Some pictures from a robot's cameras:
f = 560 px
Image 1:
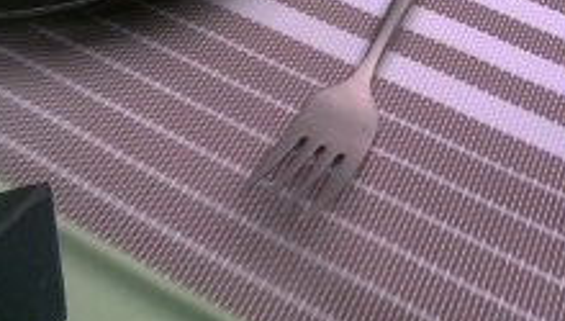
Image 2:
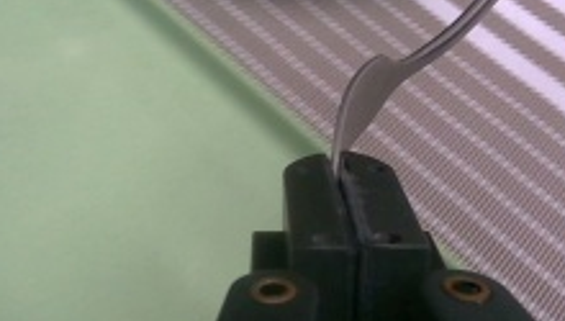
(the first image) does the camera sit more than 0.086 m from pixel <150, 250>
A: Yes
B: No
A
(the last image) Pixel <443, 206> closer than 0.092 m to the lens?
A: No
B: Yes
A
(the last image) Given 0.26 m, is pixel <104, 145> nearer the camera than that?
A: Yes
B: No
A
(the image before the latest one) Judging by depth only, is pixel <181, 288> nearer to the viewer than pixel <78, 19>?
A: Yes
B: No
A
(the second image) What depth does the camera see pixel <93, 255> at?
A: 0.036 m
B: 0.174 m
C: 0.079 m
B
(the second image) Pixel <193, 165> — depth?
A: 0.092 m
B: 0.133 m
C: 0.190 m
C
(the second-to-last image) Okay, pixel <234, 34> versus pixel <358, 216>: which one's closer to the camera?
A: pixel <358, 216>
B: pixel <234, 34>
A
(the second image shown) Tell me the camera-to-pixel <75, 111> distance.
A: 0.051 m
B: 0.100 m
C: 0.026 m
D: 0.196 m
D
